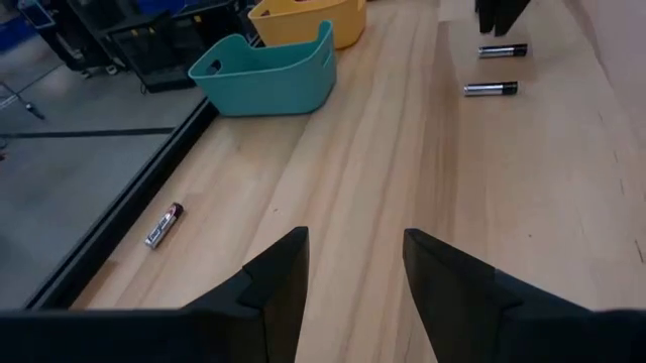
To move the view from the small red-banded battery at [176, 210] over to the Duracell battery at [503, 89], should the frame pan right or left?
Right
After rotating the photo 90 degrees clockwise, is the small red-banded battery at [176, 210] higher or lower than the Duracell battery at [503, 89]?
Higher
